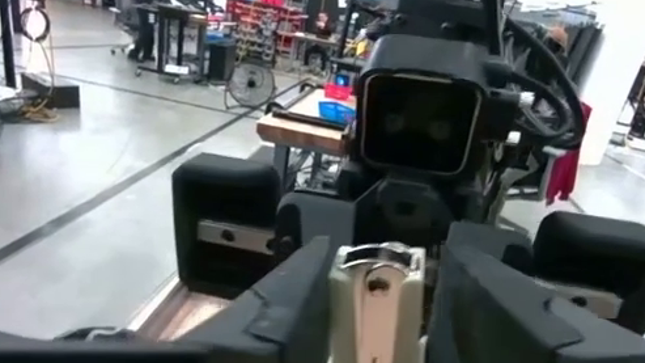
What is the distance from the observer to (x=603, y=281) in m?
0.15

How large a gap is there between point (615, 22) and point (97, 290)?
5.66m

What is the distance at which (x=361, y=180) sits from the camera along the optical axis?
0.599ft

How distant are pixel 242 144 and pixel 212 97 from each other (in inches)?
57.41

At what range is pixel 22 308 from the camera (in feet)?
5.78

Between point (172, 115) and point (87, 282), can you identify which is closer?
point (87, 282)

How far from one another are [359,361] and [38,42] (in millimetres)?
5058

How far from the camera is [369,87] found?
0.17 meters

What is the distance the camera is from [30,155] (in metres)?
3.08

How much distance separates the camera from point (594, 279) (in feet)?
0.50

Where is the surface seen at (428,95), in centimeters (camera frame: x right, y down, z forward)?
(4.1, -3.3, 16.3)

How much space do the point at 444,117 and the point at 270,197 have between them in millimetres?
78

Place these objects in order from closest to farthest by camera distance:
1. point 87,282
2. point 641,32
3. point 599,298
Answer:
1. point 599,298
2. point 87,282
3. point 641,32

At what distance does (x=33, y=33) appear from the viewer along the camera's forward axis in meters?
4.07

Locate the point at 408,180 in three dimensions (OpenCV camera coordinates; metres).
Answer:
(0.037, 0.000, 0.177)

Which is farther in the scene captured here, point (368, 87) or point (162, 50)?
point (162, 50)

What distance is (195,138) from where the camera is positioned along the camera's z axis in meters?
3.94

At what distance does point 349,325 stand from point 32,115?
4.55 meters

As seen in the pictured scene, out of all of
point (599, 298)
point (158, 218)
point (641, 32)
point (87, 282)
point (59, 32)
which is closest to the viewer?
point (599, 298)

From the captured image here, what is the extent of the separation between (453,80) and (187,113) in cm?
476.6

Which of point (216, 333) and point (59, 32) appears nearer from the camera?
point (216, 333)

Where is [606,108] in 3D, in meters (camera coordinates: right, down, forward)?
(3.461, -0.895, 4.942)

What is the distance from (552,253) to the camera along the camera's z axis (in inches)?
6.03
